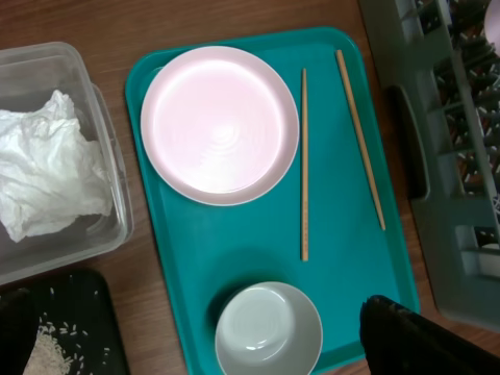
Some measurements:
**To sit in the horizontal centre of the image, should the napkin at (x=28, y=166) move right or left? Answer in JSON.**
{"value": "right"}

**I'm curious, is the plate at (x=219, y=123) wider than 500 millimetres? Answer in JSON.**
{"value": false}

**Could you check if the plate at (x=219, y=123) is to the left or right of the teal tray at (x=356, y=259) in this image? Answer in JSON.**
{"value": "left"}

